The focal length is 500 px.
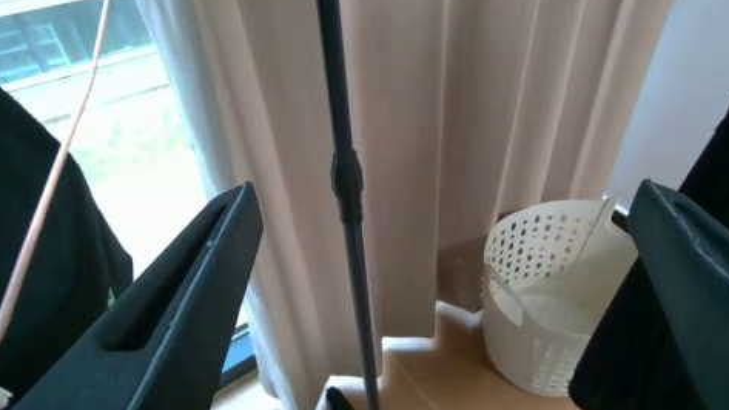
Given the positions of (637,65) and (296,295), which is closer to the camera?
(296,295)

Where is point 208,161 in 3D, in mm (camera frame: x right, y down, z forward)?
(-201, -57, 677)

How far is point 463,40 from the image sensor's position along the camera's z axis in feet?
2.866

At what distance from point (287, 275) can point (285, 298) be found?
42 mm

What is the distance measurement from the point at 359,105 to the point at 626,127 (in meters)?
0.888

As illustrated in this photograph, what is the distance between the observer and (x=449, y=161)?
1.036m

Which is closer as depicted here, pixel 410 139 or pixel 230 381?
pixel 410 139

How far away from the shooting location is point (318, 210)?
2.786 feet

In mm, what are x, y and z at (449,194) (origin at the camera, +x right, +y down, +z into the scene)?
(185, -22, 1094)

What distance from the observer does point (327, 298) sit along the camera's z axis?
1.011 metres

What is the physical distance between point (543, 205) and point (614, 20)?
17.35 inches

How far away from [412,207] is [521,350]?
0.407 meters

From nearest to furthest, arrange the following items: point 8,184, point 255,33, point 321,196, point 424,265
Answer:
point 8,184
point 255,33
point 321,196
point 424,265

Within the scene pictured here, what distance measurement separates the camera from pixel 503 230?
1191 millimetres

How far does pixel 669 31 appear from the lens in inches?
45.35

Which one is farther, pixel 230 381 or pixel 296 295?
pixel 230 381

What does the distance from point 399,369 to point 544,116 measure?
706mm

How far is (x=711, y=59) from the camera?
43.25 inches

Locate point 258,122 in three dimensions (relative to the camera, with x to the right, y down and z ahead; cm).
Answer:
(-14.8, -11.5, 72.7)

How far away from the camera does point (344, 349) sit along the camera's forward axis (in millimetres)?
1129

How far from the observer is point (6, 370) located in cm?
48.8

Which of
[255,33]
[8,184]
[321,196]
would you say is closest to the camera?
[8,184]

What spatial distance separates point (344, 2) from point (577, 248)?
0.882m
